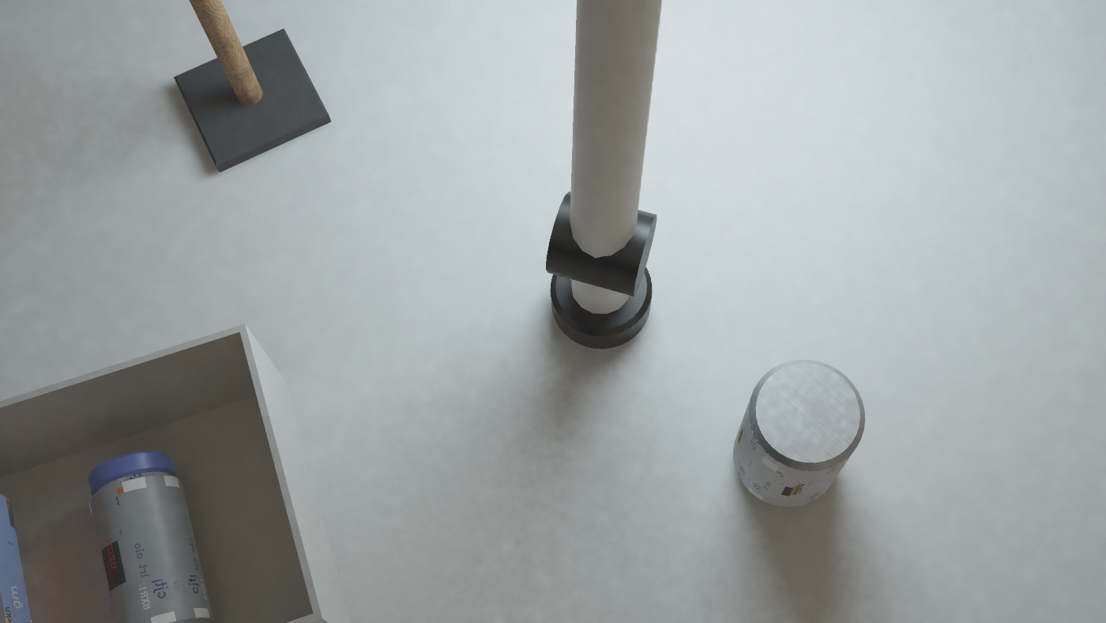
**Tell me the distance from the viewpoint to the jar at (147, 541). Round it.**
0.86 metres

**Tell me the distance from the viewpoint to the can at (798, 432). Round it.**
0.82 metres

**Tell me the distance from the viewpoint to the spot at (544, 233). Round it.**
1.00 metres

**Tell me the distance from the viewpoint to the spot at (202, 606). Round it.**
0.86 metres

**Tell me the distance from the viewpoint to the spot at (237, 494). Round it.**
0.93 metres

